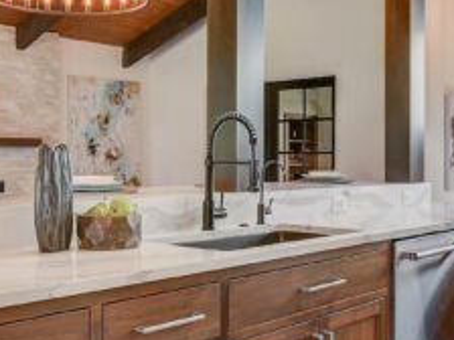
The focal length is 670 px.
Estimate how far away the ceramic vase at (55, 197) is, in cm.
204.5
